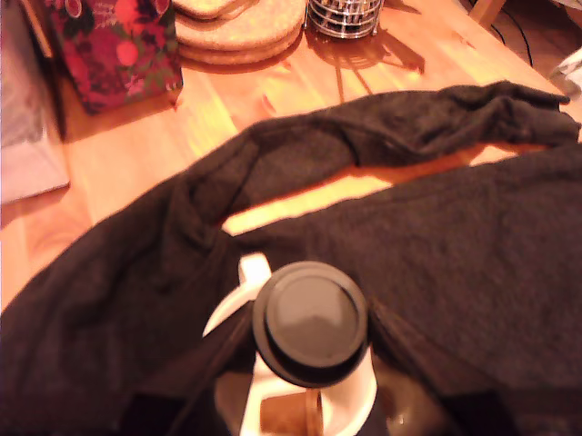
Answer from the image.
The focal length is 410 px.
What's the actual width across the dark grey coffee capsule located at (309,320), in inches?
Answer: 1.2 in
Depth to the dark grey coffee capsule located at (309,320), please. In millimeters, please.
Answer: 109 mm
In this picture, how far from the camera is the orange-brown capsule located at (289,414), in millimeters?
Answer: 224 mm
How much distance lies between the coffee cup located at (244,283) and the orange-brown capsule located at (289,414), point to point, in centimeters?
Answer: 7.6 cm
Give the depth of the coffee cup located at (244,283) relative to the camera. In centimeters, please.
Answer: 22.1 cm
